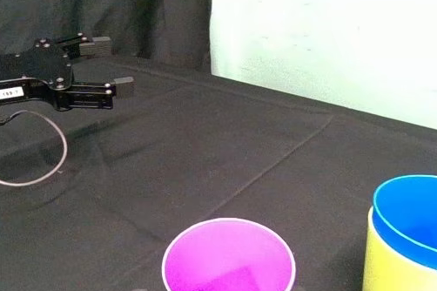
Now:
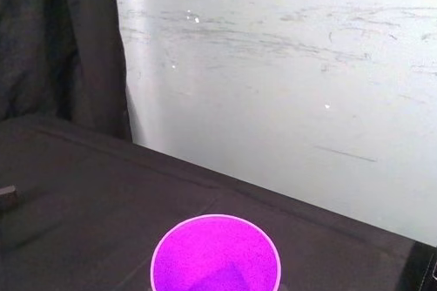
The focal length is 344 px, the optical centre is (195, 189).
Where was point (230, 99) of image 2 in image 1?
[323, 39]
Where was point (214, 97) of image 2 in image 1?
[304, 38]
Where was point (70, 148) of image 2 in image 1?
[157, 80]
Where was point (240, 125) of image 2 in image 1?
[332, 69]
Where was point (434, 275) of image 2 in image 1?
out of view
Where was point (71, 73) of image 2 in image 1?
[154, 13]
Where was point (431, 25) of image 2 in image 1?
out of view
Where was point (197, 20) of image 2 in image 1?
out of view
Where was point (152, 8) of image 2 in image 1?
out of view
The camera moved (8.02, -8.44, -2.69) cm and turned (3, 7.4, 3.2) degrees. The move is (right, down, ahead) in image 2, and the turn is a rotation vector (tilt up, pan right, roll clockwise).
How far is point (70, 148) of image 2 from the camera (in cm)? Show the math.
In image 1: (157, 80)
Lens distortion: small
Without the rotation = (157, 80) rotated by (-3, -7.4, -3.2) degrees = (106, 101)
Parallax in y = 101 − 148 = -47 px
Pixels from centre = 101 − 189 = -88 px
Depth = (focal length × move down − pixels from centre × move ahead) ÷ parallax = (344 × (-8.44) − (-88) × (-2.69)) ÷ (-47) = (-2903.36 − 236.72) ÷ (-47) = -3140.08 ÷ (-47) = 66.8 cm
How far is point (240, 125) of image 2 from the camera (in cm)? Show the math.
In image 1: (332, 69)
Lens distortion: small
Without the rotation = (332, 69) rotated by (-3, -7.4, -3.2) degrees = (275, 87)
Parallax in y = 87 − 125 = -38 px
Pixels from centre = 87 − 189 = -102 px
Depth = (focal length × move down − pixels from centre × move ahead) ÷ parallax = (344 × (-8.44) − (-102) × (-2.69)) ÷ (-38) = (-2903.36 − 274.38) ÷ (-38) = -3177.74 ÷ (-38) = 83.6 cm
